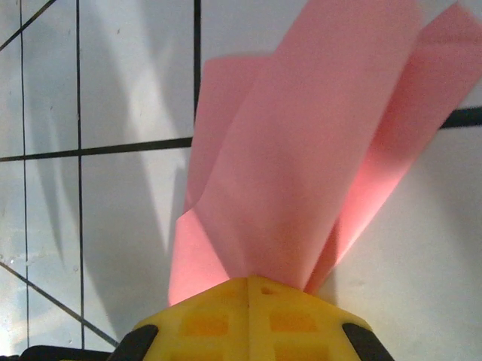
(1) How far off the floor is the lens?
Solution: About 7.7 cm.
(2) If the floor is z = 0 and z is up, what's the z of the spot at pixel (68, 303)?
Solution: About 0.0 cm.
